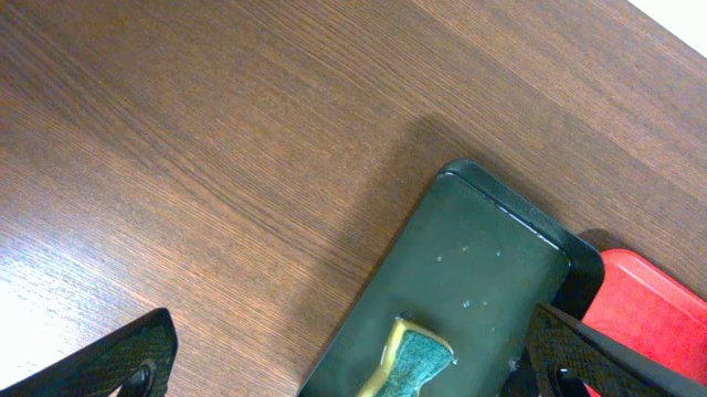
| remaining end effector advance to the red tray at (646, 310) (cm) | 22 |
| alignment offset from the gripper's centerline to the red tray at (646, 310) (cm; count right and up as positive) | [31, -20] |
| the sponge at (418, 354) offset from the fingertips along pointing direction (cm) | 15 |
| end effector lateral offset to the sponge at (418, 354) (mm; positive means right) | 56 |
